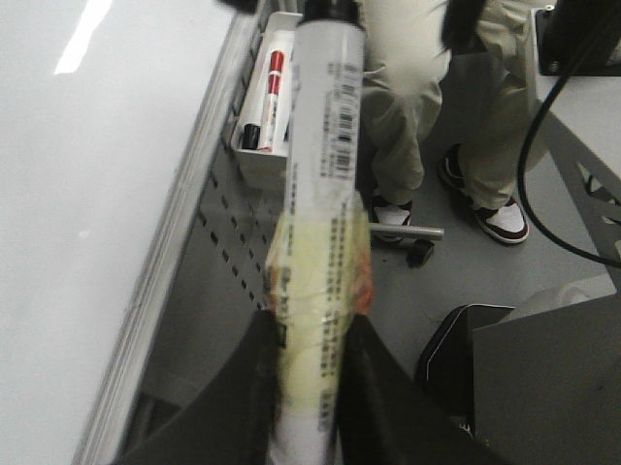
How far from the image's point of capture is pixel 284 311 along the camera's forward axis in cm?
9.6

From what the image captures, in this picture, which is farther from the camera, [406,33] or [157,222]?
[406,33]

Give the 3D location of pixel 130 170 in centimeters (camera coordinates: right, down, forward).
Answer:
(-9.2, -2.2, 24.6)

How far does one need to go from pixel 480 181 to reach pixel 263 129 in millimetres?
732

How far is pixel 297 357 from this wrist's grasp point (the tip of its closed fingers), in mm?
22

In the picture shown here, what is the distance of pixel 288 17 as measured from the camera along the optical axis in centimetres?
57.5

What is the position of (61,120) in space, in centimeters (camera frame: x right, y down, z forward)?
(-11.7, -4.4, 22.7)

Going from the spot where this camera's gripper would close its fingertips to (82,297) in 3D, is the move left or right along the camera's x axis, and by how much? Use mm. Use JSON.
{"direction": "left", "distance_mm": 102}

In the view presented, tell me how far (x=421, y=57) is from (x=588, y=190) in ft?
1.33

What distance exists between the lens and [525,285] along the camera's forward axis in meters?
1.14

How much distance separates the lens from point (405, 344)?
1.10 m

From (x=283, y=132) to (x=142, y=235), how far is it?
11.16 inches

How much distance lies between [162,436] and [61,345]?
166 millimetres

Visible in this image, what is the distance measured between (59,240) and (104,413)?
7.9 centimetres

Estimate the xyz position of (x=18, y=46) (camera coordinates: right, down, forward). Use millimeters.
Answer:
(-133, -76, 220)

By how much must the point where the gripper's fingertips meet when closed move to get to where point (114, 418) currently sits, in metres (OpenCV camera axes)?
(-0.087, 0.058, 0.098)

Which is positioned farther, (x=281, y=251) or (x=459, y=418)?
(x=459, y=418)

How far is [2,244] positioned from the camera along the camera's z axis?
199mm

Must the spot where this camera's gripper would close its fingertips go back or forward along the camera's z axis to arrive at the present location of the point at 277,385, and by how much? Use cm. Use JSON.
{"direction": "back", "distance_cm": 2.2}

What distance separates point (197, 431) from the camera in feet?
0.22

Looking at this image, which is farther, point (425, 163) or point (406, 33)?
point (425, 163)

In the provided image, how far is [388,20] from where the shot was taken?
2.672 ft

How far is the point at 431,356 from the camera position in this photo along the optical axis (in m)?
1.00

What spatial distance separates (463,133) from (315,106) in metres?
1.35

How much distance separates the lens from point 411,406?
77 mm

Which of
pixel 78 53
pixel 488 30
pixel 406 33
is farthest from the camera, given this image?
pixel 488 30

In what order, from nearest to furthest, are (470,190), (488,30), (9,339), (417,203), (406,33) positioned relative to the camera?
(9,339) < (406,33) < (488,30) < (470,190) < (417,203)
